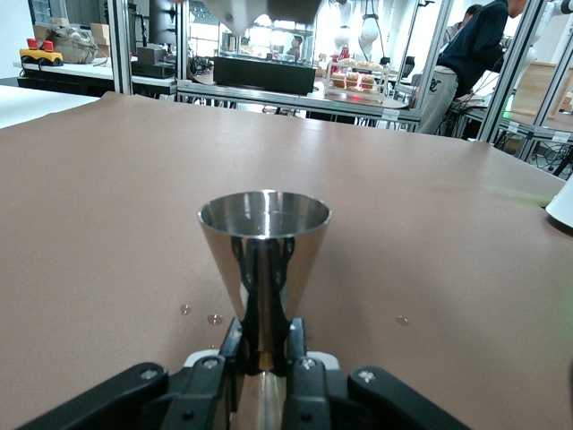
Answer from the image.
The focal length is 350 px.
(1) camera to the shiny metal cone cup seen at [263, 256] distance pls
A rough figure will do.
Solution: 4 in
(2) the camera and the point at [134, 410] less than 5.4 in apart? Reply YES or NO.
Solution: YES
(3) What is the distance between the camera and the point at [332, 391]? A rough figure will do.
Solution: 4 in
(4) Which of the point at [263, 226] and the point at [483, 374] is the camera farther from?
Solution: the point at [483, 374]
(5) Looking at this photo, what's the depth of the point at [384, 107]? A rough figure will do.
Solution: 67 in
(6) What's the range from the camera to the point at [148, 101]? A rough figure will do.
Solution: 41 in
